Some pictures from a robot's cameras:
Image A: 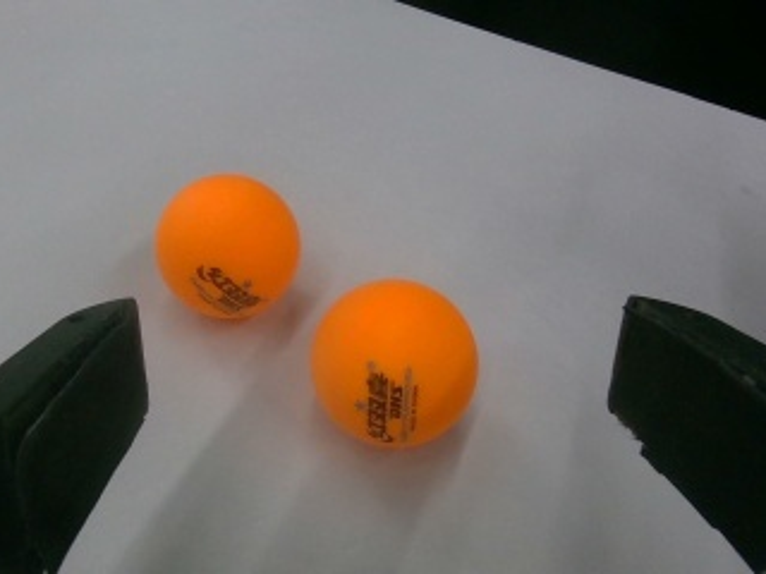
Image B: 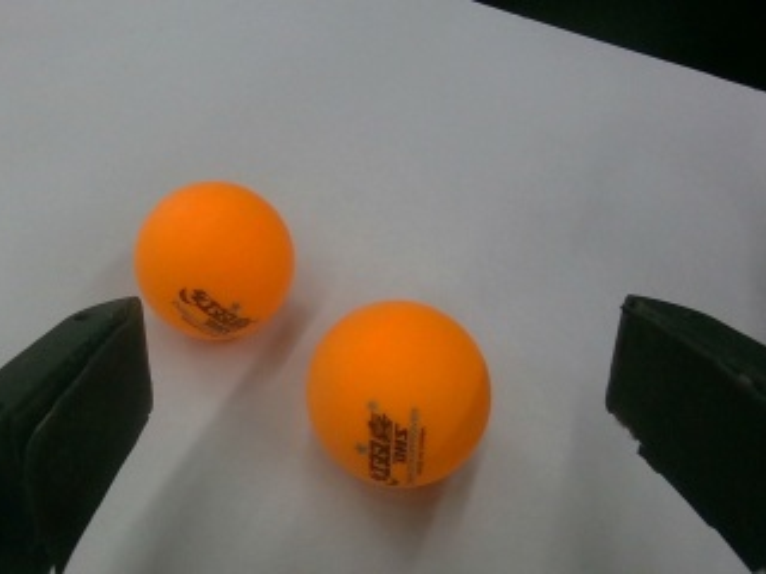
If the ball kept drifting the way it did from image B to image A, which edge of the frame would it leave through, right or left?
Right.
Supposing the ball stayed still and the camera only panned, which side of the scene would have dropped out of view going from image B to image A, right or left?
Right.
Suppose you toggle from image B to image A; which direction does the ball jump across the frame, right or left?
Right.
